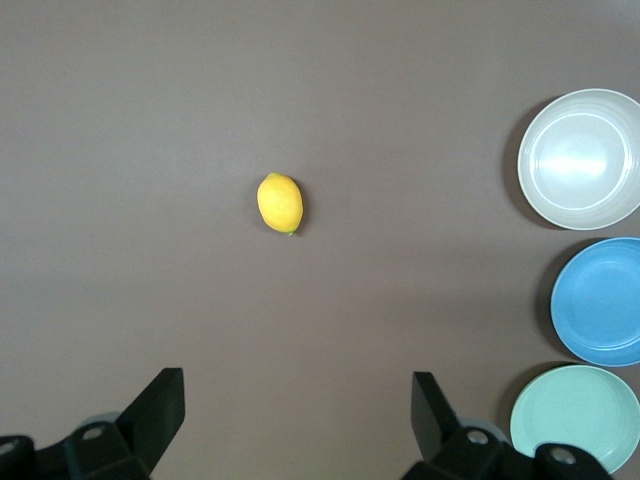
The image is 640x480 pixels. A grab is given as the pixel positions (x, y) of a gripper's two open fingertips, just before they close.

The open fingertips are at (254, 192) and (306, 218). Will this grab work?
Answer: Yes

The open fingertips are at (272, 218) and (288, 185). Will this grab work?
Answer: No

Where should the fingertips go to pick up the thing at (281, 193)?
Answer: [[253, 197], [309, 211]]

